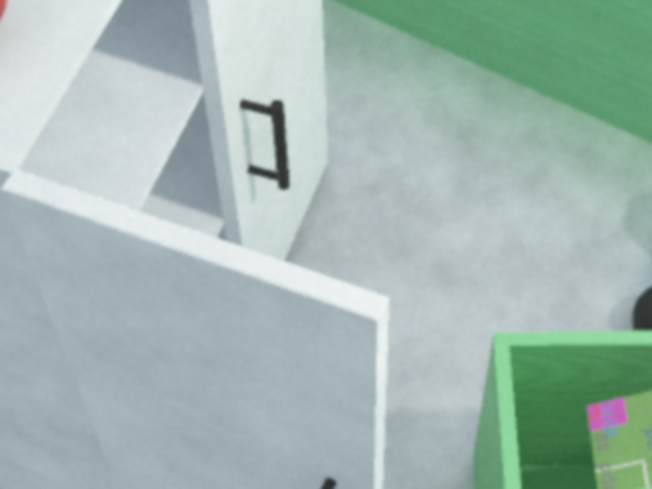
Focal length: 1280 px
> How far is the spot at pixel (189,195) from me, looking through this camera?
The spot at pixel (189,195) sits about 108.1 cm away.
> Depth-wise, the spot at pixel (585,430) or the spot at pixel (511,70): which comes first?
The spot at pixel (585,430) sits closer.
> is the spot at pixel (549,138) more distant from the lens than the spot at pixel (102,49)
yes
